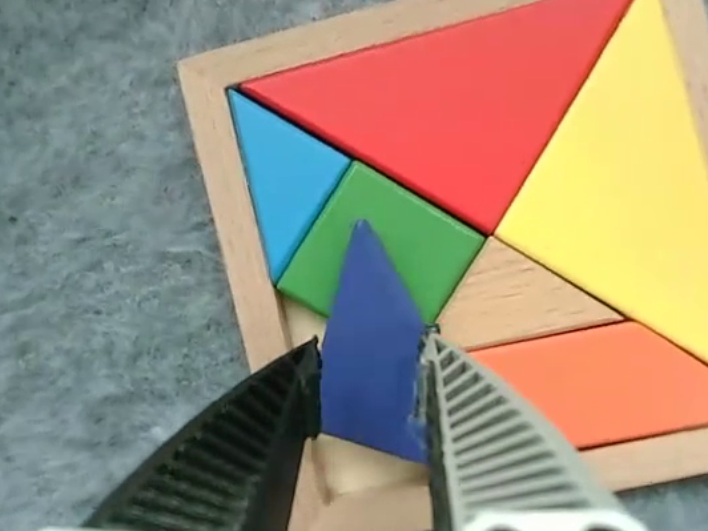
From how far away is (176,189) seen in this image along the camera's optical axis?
152 millimetres

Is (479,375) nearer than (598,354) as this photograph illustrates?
Yes

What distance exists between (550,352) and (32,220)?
0.431 feet

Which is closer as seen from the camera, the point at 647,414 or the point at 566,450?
the point at 566,450

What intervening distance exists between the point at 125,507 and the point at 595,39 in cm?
13.1

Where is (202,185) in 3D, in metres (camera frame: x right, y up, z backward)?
(-0.038, 0.020, -0.152)

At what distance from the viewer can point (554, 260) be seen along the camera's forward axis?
135 millimetres

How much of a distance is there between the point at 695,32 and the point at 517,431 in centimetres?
10.2

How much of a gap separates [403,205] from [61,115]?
9.1cm

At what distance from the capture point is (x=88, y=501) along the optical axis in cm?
15.1

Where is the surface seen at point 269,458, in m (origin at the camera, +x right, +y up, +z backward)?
(-0.013, -0.031, -0.095)

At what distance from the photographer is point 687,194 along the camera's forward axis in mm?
134

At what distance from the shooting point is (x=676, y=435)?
0.435 ft

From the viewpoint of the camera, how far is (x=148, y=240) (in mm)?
152

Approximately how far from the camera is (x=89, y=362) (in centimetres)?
15.2

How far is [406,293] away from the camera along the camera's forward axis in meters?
0.129

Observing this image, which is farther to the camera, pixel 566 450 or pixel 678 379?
pixel 678 379

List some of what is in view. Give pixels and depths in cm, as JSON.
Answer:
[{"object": "red triangle", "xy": [461, 99], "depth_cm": 13.8}]
